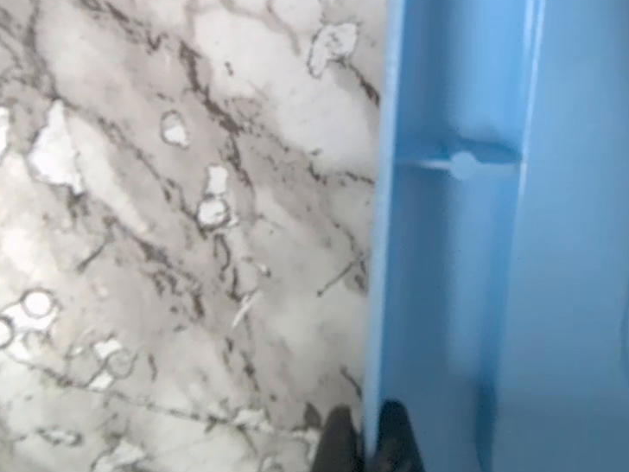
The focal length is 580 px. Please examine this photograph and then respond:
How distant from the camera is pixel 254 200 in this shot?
98 mm

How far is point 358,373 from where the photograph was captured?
0.110 meters

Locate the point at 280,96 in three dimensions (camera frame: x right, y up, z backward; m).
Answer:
(-0.005, 0.021, -0.092)

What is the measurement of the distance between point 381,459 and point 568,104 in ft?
0.182

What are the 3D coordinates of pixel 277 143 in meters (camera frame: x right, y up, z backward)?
(-0.006, 0.015, -0.095)

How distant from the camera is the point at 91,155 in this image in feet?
0.311

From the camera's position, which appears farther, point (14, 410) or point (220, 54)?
point (14, 410)

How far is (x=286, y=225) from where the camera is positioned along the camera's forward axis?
3.93 inches

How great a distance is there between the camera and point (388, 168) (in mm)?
86

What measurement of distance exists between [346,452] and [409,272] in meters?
0.026

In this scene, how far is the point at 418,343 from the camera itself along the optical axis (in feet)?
0.330

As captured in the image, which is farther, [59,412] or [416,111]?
[59,412]

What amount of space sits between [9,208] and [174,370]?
0.122ft

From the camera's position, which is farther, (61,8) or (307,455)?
(307,455)

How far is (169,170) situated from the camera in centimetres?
9.6

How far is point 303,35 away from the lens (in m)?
0.088

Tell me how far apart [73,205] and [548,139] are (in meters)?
0.076

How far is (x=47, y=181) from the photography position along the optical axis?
9.6cm

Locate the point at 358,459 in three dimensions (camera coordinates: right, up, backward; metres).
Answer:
(0.006, -0.028, -0.088)

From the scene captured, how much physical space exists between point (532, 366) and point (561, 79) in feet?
0.149

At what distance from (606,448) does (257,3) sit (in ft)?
0.305
